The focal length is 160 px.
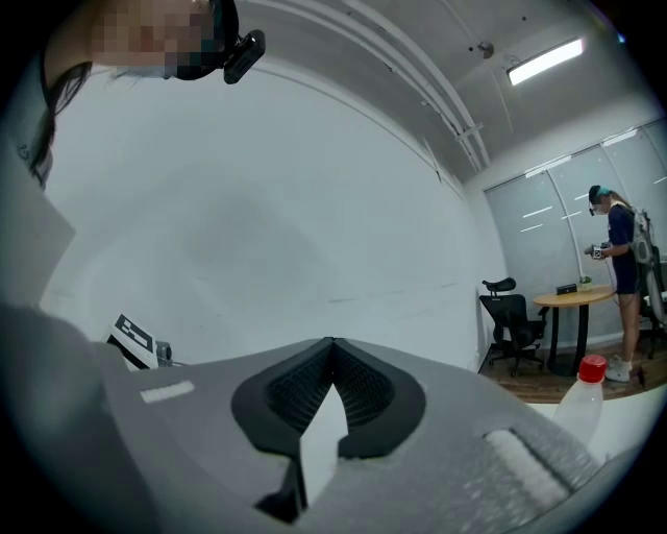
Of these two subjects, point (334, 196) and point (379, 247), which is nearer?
point (334, 196)

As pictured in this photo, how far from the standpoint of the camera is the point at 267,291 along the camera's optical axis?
0.342 meters

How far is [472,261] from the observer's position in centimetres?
127.8

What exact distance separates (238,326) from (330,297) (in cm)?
23.9

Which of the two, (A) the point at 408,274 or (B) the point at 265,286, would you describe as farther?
(A) the point at 408,274

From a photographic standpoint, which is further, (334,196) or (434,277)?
(434,277)

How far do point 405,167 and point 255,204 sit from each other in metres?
0.940

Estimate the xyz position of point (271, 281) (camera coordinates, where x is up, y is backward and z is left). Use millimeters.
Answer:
(-38, -352, 148)

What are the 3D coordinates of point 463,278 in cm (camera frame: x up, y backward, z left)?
(-10.9, -101.6, -99.2)

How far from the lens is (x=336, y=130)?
589 millimetres

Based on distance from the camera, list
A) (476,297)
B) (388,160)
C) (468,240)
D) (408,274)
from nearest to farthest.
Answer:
(408,274)
(388,160)
(476,297)
(468,240)

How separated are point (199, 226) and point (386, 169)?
82.2cm

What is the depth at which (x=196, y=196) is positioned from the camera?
28.9 centimetres

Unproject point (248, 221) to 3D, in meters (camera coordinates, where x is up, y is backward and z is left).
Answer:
(0.106, -0.349, 0.210)

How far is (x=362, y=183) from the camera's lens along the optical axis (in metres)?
0.593

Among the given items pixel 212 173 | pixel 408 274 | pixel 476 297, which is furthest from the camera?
pixel 476 297

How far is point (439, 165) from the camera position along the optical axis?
1.349m

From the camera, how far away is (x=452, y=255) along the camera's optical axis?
3.172ft

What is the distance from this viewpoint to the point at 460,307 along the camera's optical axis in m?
0.898

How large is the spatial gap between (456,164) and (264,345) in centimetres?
322.7

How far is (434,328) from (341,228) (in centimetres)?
66.0

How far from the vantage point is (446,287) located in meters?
0.816

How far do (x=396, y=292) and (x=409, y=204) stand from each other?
19.18 inches
